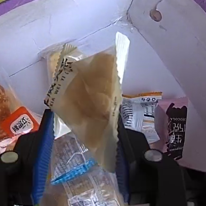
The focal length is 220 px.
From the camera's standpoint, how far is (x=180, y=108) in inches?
10.02

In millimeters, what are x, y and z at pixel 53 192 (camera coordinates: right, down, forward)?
(-45, 88, 196)

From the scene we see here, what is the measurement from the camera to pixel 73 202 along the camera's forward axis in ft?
0.604

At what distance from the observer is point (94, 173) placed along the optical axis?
203mm

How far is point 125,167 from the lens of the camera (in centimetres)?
8.4

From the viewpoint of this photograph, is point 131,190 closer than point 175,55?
Yes

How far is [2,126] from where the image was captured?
0.158m

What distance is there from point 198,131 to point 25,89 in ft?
0.731

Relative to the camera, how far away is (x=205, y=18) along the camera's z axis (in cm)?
19.1

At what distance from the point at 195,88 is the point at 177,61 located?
4.1cm

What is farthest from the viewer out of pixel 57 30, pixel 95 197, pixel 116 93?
pixel 57 30

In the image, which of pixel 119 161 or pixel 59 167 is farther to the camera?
pixel 59 167

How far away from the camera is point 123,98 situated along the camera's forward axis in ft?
0.820

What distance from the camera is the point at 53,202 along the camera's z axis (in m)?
0.197

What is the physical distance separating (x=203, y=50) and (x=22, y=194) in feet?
0.717

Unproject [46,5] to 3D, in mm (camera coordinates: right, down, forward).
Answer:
(-50, -86, 176)

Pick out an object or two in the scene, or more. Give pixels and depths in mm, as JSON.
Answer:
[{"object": "bread pack", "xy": [90, 102], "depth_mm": 112}]

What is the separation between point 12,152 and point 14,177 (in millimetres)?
12
